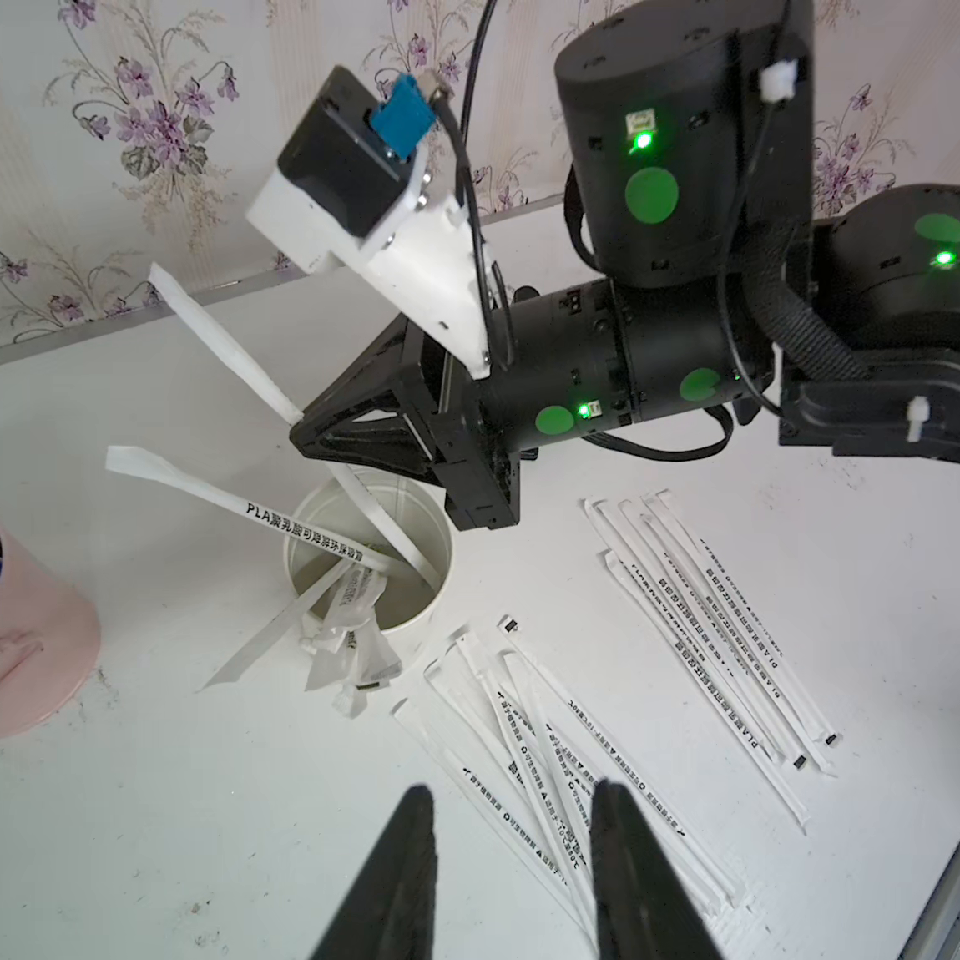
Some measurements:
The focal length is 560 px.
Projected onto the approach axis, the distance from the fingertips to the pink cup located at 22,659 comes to 156 millimeters.
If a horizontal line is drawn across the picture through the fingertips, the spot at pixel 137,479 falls above it.
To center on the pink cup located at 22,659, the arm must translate left.
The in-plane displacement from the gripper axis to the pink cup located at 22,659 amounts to 256 millimeters to the left and 110 millimeters down.
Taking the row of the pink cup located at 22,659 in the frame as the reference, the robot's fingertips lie below it.
